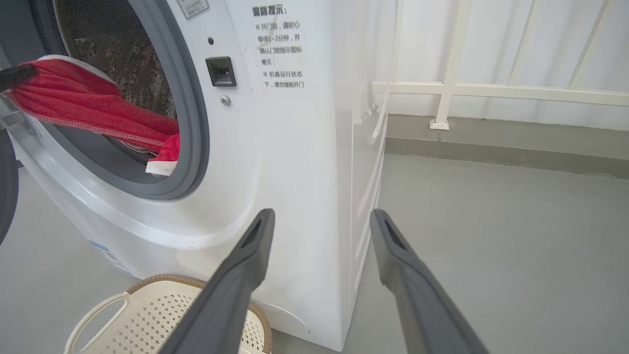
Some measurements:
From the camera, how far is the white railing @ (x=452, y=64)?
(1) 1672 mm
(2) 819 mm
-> (2)
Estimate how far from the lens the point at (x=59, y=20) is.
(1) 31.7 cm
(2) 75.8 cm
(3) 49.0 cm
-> (1)
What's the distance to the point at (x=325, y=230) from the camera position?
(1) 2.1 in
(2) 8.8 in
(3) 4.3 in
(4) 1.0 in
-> (2)
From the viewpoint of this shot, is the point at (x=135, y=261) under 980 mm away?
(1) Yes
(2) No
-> (1)
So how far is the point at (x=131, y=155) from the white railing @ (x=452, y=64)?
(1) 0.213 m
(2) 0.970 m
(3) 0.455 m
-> (2)
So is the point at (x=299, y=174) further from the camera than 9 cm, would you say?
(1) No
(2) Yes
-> (2)
